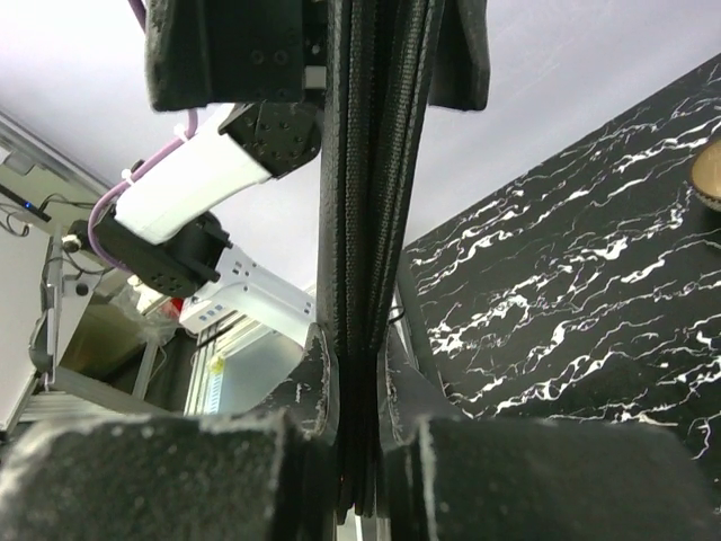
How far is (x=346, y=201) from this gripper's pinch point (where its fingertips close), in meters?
0.061

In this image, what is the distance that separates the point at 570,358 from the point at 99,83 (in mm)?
797

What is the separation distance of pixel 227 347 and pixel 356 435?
101.0cm

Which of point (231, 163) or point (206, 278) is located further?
point (206, 278)

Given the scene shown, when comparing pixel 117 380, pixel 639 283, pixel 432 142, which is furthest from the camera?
pixel 117 380

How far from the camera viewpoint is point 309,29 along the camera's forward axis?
0.637 feet

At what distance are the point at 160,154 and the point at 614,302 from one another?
54.3 centimetres

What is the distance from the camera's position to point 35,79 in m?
0.671

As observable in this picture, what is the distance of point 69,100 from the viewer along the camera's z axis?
698mm

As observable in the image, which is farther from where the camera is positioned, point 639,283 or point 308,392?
point 639,283

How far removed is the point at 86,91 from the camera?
0.691 meters

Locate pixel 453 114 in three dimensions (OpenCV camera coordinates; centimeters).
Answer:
(14.8, -26.9, 73.5)

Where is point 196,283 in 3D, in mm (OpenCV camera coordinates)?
(-186, 9, 487)

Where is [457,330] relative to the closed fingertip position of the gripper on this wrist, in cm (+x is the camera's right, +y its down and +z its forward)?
(14.4, 6.5, 52.6)

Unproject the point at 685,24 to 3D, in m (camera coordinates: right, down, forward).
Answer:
(0.491, -0.384, 0.669)

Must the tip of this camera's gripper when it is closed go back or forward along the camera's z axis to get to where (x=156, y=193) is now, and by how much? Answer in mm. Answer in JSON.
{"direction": "forward", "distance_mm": 251}

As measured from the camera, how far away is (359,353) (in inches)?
4.45

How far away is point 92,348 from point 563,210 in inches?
115.02

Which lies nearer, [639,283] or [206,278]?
[206,278]

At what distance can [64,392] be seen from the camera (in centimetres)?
220.9

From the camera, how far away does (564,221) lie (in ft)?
2.186

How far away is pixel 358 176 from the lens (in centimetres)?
9.7

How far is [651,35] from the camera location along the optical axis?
675 mm

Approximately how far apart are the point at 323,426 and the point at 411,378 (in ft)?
0.090

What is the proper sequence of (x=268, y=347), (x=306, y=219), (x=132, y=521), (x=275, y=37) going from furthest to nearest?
(x=268, y=347) > (x=306, y=219) > (x=275, y=37) > (x=132, y=521)

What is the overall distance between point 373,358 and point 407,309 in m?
0.657

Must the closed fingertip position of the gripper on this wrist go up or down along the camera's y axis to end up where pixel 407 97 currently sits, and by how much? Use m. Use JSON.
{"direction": "up", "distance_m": 0.057}
